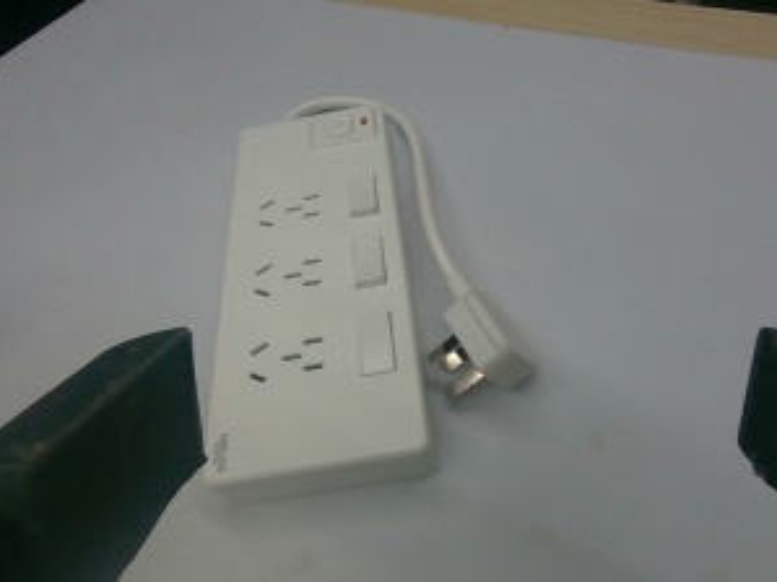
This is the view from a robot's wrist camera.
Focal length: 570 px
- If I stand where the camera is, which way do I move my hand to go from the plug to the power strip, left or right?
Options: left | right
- left
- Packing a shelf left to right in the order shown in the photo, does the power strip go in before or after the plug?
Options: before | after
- before
